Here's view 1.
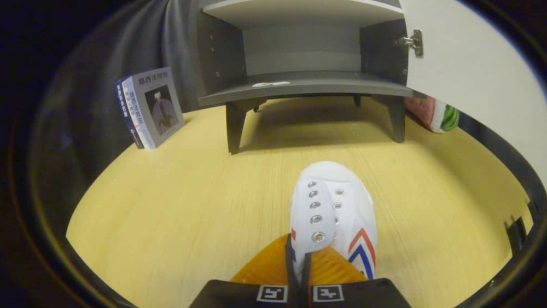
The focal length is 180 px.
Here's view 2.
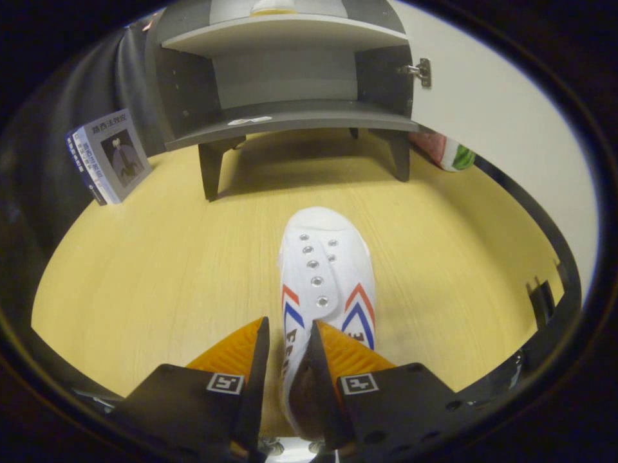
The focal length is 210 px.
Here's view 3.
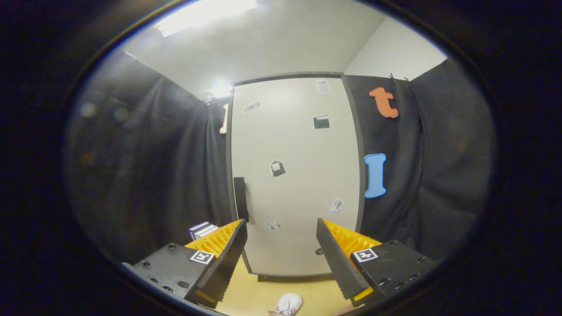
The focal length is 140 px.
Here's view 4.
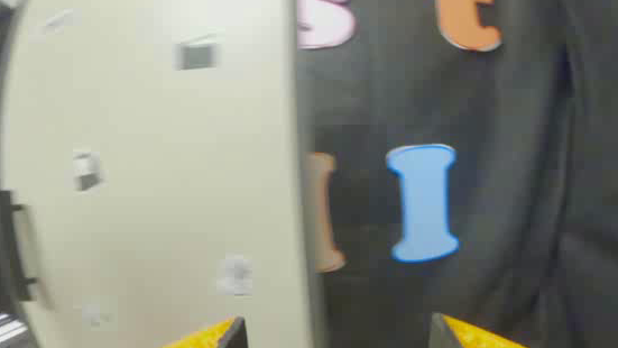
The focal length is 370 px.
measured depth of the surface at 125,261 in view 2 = 0.23 m.
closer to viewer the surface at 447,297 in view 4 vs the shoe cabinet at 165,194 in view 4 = The shoe cabinet at 165,194 in view 4.
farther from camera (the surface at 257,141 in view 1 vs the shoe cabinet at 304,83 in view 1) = The surface at 257,141 in view 1.
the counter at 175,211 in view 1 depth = 0.23 m.
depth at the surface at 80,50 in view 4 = 0.34 m.
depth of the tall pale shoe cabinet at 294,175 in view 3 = 0.35 m.
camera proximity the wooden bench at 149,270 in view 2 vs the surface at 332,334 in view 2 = The surface at 332,334 in view 2.
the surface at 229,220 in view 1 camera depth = 0.21 m.
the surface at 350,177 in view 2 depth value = 0.36 m.
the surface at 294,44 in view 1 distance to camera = 0.42 m.
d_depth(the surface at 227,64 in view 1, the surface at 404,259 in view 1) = 0.21 m.
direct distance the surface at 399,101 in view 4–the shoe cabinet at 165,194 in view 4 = 0.63 m.
